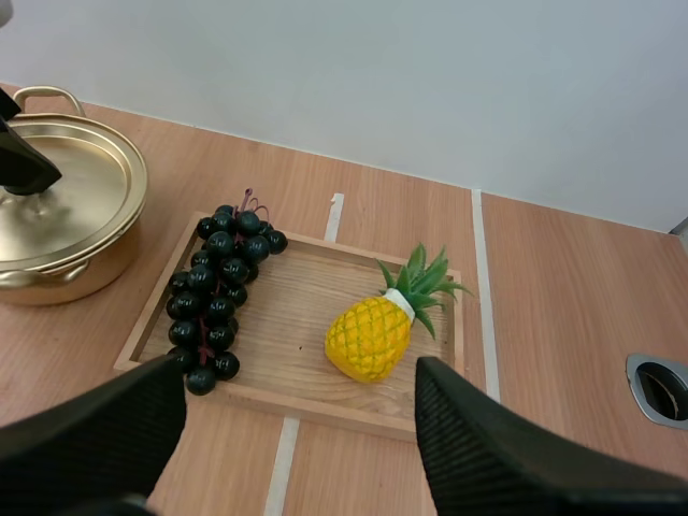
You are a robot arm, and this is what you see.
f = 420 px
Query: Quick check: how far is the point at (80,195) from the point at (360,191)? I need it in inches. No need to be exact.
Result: Roughly 11 inches
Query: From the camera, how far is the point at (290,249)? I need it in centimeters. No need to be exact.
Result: Roughly 41 centimeters
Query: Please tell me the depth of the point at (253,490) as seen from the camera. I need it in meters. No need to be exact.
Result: Roughly 0.29 meters
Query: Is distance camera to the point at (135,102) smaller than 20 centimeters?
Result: No
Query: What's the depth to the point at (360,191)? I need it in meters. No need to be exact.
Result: Roughly 0.48 meters
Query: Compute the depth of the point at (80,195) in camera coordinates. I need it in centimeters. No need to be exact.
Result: Roughly 32 centimeters
